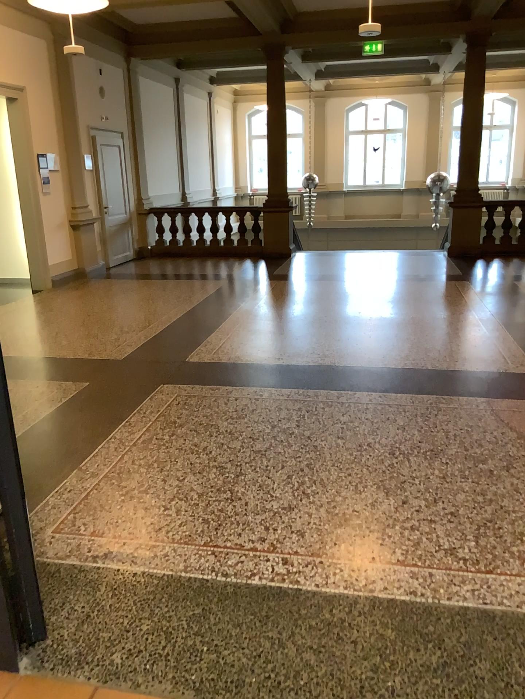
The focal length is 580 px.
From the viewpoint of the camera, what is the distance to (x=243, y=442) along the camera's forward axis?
3.32 meters

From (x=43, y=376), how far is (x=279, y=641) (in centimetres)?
316

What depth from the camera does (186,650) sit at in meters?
1.88

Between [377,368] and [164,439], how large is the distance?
6.10 ft

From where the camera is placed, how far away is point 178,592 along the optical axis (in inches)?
84.4

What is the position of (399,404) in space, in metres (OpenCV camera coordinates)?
(0.90, 0.41, 3.82)

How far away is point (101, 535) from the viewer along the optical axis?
2.50 metres

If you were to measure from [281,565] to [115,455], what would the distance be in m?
1.31

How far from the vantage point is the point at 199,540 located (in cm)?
244

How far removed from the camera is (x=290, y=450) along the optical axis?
3.22 metres

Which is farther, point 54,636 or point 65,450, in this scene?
point 65,450

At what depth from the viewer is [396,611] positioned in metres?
2.04

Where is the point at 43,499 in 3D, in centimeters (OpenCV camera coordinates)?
(-106, 77, 283)

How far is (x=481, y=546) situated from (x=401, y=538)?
12.3 inches

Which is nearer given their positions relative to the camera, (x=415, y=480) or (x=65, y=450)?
(x=415, y=480)

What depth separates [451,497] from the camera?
271 centimetres

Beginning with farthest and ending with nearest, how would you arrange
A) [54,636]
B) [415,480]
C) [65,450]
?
[65,450], [415,480], [54,636]

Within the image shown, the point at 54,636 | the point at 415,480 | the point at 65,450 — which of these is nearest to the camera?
the point at 54,636

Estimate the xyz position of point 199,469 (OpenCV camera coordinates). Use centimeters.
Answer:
(-32, 67, 303)

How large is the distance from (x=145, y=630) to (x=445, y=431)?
210 centimetres

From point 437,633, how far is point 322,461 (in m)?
1.23

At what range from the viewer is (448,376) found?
14.0 feet
